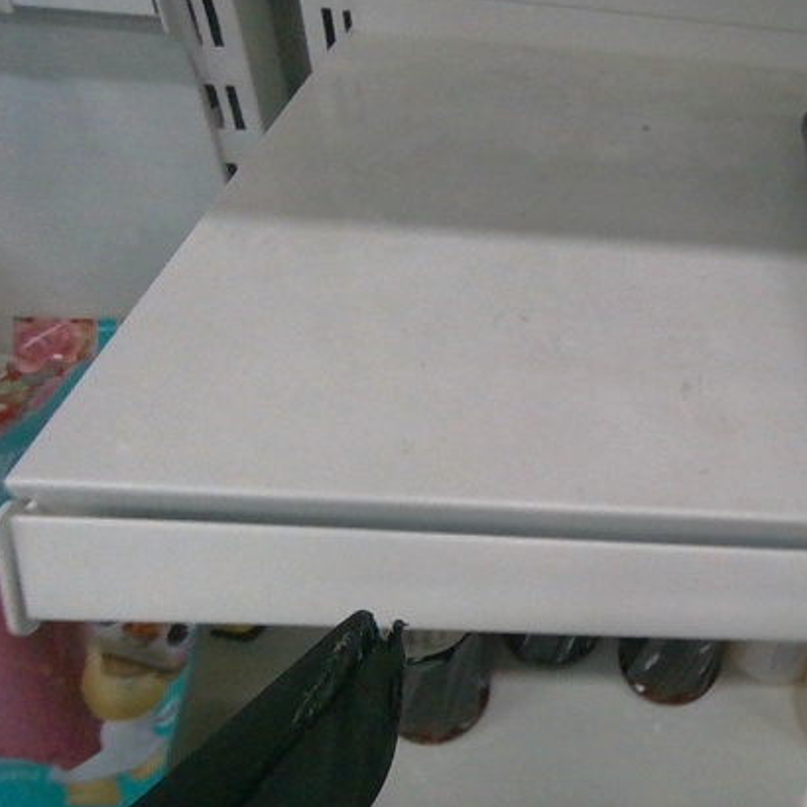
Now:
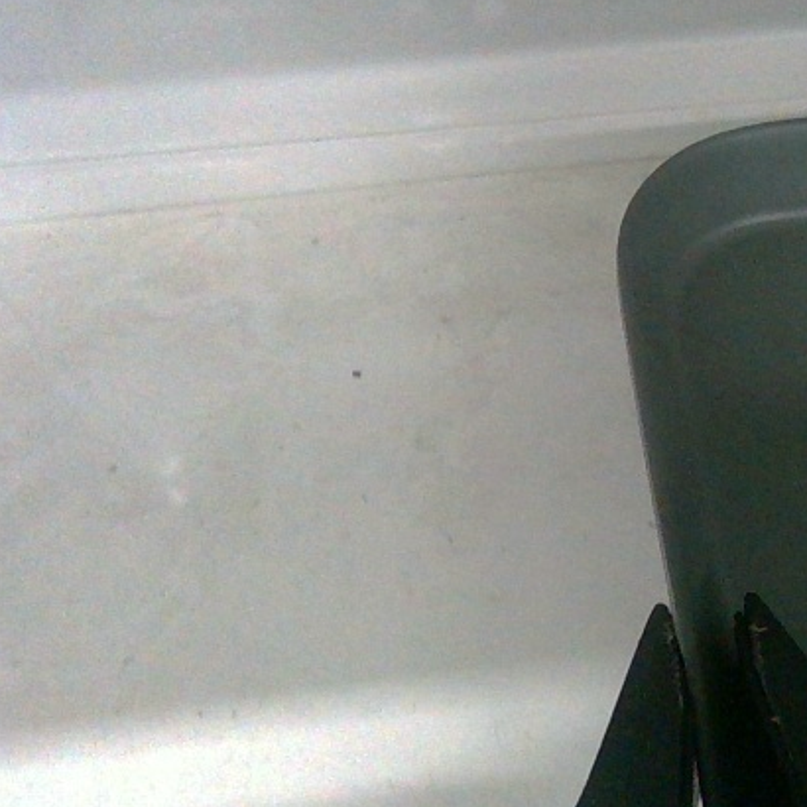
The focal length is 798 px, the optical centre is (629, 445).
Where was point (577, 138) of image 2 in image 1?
[782, 45]
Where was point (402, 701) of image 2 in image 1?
[701, 250]
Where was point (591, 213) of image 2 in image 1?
[789, 87]
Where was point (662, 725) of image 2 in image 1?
on the gripper
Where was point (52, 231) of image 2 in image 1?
[421, 41]
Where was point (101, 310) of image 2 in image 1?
[464, 79]
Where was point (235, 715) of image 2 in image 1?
[597, 240]
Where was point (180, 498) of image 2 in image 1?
[540, 159]
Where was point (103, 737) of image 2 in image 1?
[516, 238]
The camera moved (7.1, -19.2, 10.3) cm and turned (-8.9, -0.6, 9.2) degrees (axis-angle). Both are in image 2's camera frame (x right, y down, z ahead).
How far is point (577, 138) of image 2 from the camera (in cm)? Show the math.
Match in image 1: (782, 45)
Lens distortion: small
Corrected for the turn = (782, 45) rotated by (8.9, 0.6, -9.2) degrees = (723, -148)
Disparity in y = -148 - 138 = -286 px
Pixels from centre = -148 - 445 = -593 px
Depth = (focal length · move down - pixels from centre · move ahead) / disparity = (798 · (-19.2) - (-593) · 10.3) / (-286) = (-15321.6 - (-6107.9)) / (-286) = -9213.7 / (-286) = 32.2 cm
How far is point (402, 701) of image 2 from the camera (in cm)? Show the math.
Match in image 1: (701, 250)
Lens distortion: small
Corrected for the turn = (701, 250) rotated by (8.9, 0.6, -9.2) degrees = (669, 102)
Disparity in y = 102 - 701 = -599 px
Pixels from centre = 102 - 445 = -343 px
Depth = (focal length · move down - pixels from centre · move ahead) / disparity = (798 · (-19.2) - (-343) · 10.3) / (-599) = (-15321.6 - (-3532.9)) / (-599) = -11788.7 / (-599) = 19.7 cm
